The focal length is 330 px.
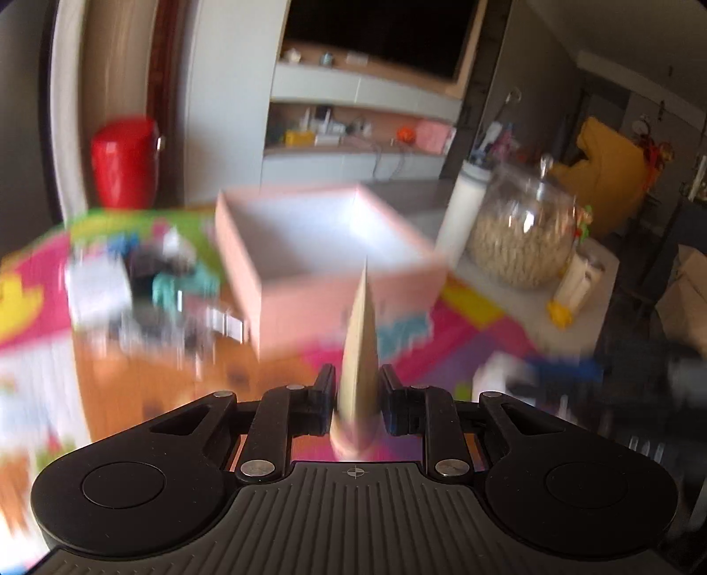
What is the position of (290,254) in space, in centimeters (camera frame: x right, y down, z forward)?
(-7.9, -4.5, 39.9)

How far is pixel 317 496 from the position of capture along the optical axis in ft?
0.17

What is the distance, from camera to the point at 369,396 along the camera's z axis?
0.12 metres

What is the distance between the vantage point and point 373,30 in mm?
1621

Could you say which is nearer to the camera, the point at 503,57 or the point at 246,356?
the point at 246,356

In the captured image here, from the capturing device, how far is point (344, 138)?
215.2 cm

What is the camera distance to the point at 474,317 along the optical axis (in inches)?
14.79

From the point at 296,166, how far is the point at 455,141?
64.00 inches

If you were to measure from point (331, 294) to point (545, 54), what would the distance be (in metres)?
4.47

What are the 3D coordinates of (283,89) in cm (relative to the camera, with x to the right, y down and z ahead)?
(-38.1, -107.0, 149.3)

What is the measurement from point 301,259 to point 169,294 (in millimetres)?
168

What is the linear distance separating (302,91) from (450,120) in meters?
1.45

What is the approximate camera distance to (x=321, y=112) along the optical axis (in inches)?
78.80

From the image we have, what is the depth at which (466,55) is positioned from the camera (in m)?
2.13

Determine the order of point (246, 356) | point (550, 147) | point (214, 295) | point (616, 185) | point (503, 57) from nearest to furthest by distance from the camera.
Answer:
1. point (246, 356)
2. point (214, 295)
3. point (616, 185)
4. point (503, 57)
5. point (550, 147)

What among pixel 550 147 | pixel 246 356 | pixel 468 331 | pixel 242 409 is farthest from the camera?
pixel 550 147

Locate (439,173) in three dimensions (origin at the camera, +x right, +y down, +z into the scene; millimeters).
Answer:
(743, -1043, 2730)

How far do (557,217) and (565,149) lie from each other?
5.51 m

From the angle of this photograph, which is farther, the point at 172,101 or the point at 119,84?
the point at 172,101

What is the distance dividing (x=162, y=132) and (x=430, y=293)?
5.718 ft

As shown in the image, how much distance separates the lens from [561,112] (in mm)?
3798

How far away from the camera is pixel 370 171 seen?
2244 mm

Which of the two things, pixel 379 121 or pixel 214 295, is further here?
pixel 379 121
